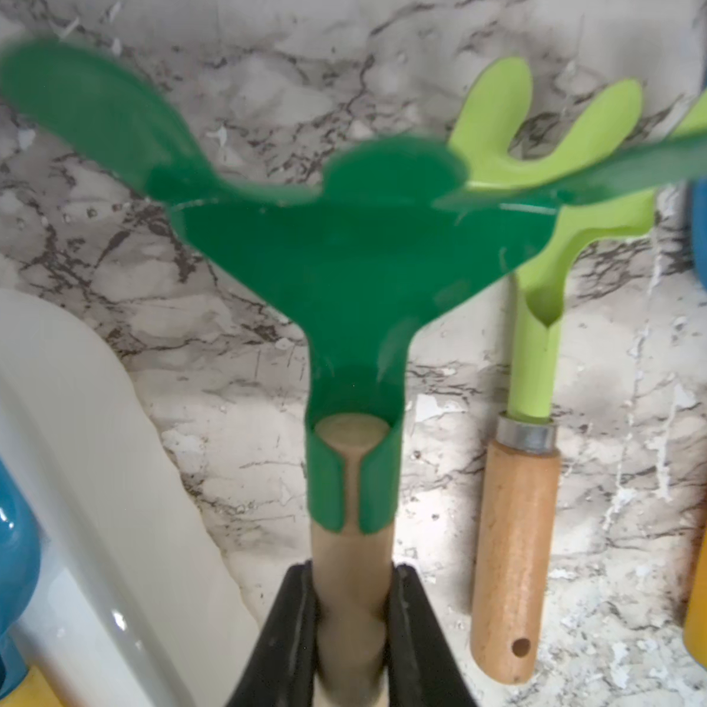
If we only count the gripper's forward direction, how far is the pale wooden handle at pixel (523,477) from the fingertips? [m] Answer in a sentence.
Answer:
The approach-axis offset between the TCP and the pale wooden handle at pixel (523,477) is 0.036 m.
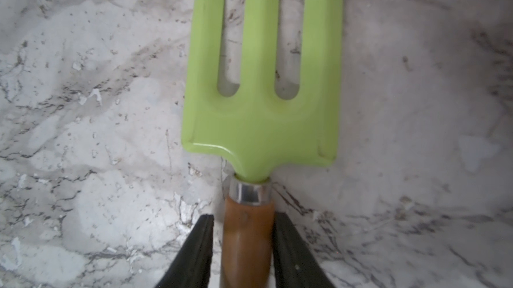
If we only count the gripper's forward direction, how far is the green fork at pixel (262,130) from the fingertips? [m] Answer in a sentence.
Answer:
The approach-axis offset between the TCP and the green fork at pixel (262,130) is 0.011 m.
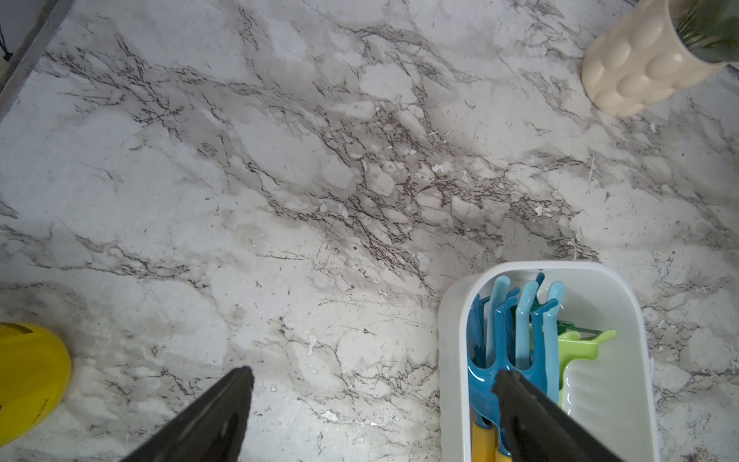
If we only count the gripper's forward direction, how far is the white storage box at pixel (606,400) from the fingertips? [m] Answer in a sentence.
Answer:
The approach-axis offset between the TCP and the white storage box at pixel (606,400) is 0.081 m.
